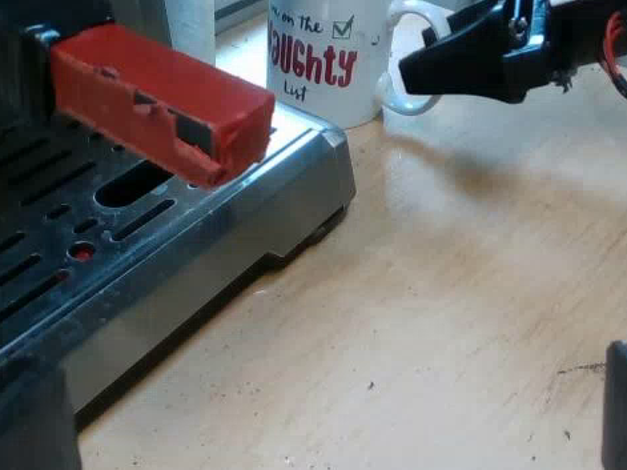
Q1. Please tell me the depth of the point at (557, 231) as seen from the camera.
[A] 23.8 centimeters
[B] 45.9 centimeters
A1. B

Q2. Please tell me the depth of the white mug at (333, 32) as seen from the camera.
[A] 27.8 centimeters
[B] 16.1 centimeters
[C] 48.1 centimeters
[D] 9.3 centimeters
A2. C

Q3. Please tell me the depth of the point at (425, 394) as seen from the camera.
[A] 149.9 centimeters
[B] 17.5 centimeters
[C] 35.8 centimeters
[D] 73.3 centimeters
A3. C

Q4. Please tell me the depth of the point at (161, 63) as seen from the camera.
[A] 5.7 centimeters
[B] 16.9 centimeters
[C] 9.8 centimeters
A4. B

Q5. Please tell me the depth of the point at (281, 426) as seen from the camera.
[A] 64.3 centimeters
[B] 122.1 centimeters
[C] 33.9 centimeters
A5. C

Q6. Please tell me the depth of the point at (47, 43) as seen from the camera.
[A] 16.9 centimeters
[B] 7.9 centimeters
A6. A

